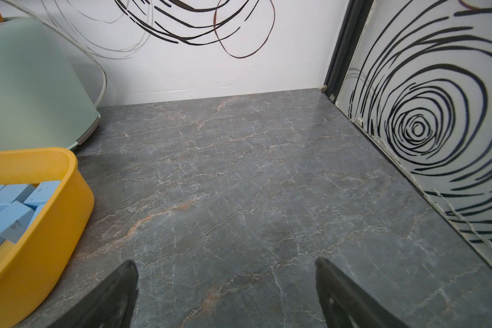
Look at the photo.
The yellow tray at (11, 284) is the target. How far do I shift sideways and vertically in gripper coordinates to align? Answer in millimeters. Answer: Left 157 millimeters, then down 46 millimeters
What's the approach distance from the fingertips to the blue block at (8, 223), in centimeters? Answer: 7.9 centimeters
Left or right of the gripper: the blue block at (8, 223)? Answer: Left
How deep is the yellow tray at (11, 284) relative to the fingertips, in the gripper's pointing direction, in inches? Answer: 0.7 inches
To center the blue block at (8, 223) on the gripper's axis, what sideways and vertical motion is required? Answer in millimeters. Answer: Left 227 millimeters, then down 49 millimeters
